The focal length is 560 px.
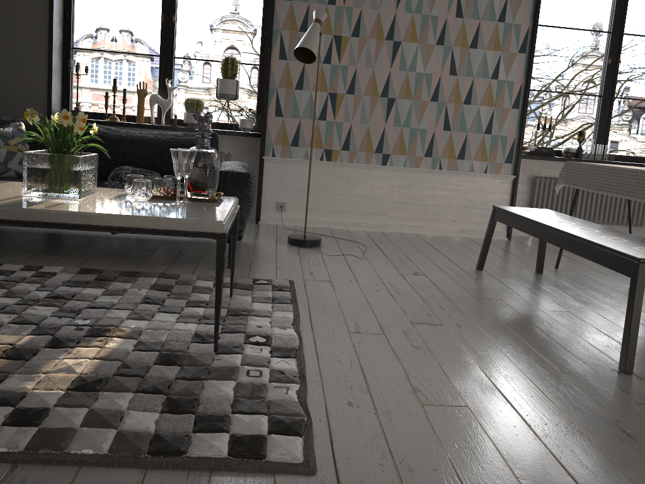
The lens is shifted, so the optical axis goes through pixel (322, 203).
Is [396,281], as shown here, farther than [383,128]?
No

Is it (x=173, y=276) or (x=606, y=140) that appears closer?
(x=173, y=276)

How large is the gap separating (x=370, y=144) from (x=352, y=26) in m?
1.03

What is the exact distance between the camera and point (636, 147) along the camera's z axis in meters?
37.5

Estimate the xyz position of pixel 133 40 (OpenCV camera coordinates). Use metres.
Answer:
(-11.52, -9.96, 34.03)

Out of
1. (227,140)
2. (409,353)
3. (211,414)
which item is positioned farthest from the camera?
(227,140)

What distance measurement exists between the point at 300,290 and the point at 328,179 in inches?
82.0

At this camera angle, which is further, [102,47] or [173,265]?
[102,47]

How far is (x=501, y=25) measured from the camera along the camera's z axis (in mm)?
4902

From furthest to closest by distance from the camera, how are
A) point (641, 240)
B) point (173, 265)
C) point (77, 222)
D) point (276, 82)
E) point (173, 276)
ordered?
point (276, 82)
point (173, 265)
point (173, 276)
point (641, 240)
point (77, 222)

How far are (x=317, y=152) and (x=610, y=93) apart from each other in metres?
2.85

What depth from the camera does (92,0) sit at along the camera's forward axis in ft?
110

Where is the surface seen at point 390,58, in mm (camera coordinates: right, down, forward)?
(591, -1265, 4866)

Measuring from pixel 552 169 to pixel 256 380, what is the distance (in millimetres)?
4438

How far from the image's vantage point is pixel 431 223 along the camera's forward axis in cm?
509

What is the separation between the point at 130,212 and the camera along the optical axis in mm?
2005

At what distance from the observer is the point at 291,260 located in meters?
3.65

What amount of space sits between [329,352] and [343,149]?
296 centimetres

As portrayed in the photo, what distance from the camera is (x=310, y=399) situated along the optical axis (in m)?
1.79

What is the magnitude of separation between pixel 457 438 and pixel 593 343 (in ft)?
4.03

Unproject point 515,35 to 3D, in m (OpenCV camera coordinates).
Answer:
(1.71, -1.49, 4.92)

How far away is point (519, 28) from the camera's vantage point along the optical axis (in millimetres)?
4920

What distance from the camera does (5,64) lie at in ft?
15.2
